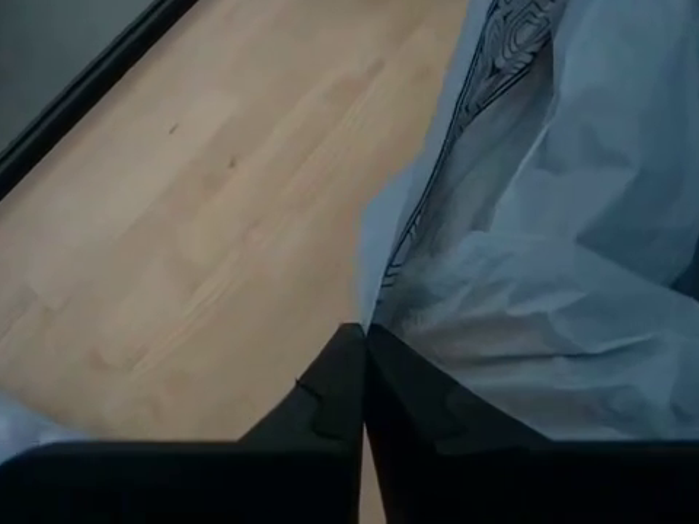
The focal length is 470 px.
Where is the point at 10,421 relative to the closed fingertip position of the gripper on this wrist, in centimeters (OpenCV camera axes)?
(-20.2, 7.3, 15.2)

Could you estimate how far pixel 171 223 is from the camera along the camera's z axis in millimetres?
385

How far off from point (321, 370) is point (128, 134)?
1.373ft

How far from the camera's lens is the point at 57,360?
0.349 meters

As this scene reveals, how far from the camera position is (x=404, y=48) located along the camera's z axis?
0.432m

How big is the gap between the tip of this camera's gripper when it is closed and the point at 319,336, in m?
0.233

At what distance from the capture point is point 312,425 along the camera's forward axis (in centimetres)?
6.1

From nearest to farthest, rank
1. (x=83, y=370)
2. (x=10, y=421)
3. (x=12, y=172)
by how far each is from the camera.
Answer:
(x=10, y=421) → (x=83, y=370) → (x=12, y=172)

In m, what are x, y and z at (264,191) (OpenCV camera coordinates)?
(-0.071, -0.059, 0.389)

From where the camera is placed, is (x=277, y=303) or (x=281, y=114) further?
(x=281, y=114)

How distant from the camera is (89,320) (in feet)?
1.178

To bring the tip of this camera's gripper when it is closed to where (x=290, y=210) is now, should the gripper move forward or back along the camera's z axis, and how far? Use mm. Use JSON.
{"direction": "forward", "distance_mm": 270}

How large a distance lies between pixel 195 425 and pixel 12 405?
0.113 m

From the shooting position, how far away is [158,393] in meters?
0.334

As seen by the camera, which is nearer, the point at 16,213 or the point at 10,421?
the point at 10,421

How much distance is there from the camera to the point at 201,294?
0.359 m

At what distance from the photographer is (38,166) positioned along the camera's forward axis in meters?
0.418

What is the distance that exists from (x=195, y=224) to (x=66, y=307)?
0.403ft

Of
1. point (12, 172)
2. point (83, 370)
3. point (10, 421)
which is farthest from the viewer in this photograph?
point (12, 172)

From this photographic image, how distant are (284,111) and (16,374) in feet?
1.006

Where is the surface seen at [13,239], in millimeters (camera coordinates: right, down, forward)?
(-293, -20, 392)

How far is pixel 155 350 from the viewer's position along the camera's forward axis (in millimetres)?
346

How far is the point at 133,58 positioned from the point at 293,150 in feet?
0.671

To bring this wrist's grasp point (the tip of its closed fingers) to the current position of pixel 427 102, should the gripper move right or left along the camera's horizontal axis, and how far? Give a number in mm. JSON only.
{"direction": "right", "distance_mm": 62}

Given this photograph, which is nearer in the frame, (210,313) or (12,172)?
(210,313)

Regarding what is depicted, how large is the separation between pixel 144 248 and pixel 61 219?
0.289 feet

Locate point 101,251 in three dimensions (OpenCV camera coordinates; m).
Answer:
(-0.207, -0.009, 0.381)
